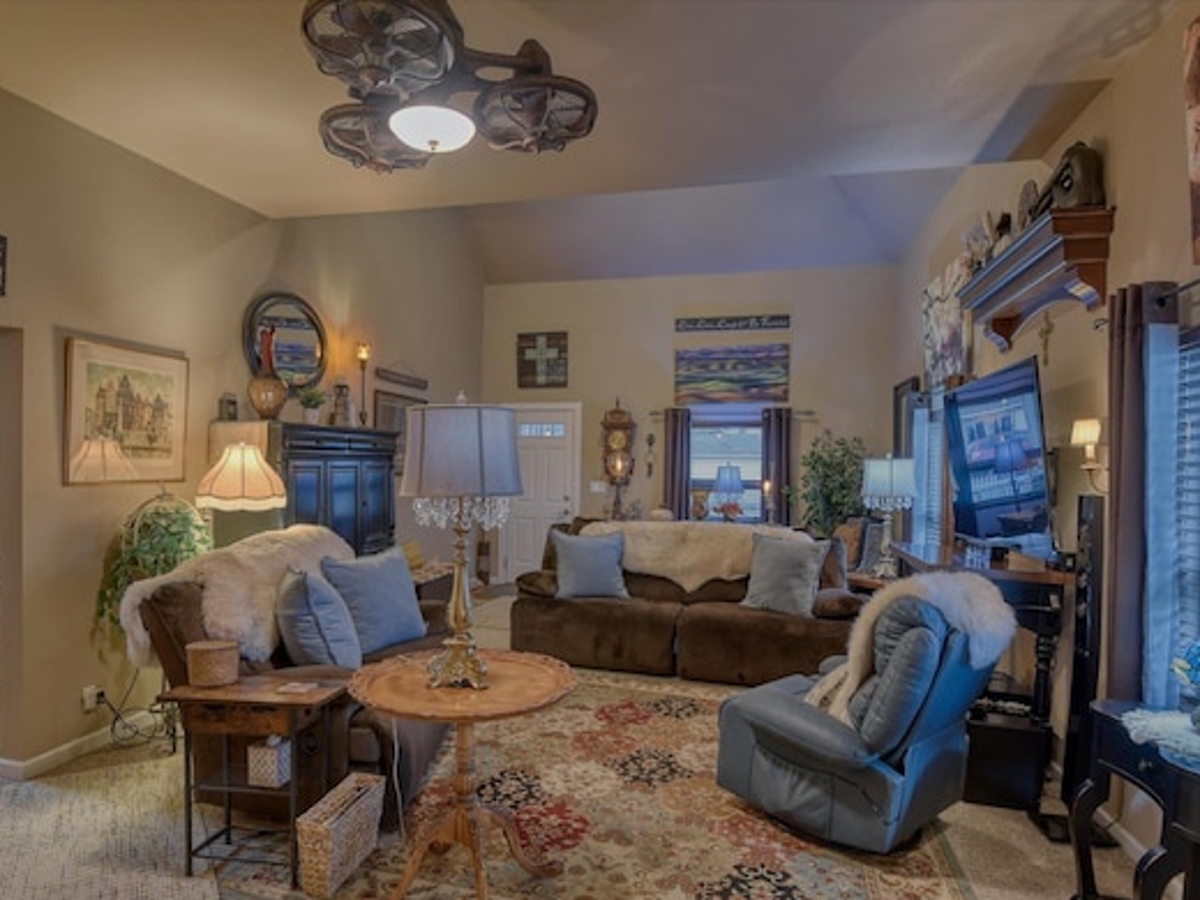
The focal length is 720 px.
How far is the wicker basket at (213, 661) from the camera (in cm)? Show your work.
Opposite edges: (186, 663), (240, 663)
Real span ≈ 18.2 cm
Apparent span = 240 - 186 = 54 px
Distance from the camera = focal length × real span / apparent span = 720 × 18.2 / 54 = 242.7 cm
